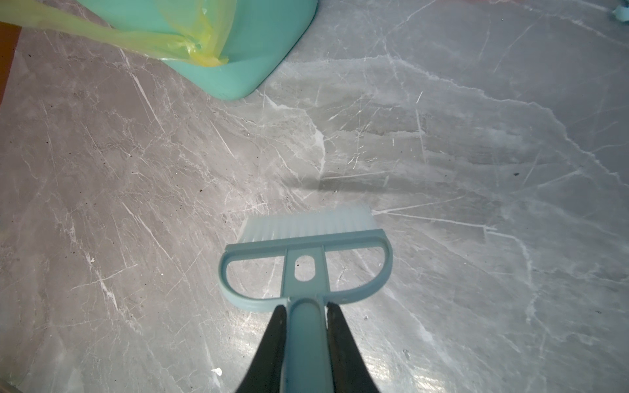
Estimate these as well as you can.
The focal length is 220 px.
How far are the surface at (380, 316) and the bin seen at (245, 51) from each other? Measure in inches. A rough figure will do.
Around 11 in, point to point.

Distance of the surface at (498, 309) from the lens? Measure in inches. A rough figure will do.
Roughly 7 in from the viewpoint.

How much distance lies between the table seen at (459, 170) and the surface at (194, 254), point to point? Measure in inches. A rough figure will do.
Estimated: 12 in.

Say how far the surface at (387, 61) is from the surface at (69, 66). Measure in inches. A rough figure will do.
It's about 23 in.

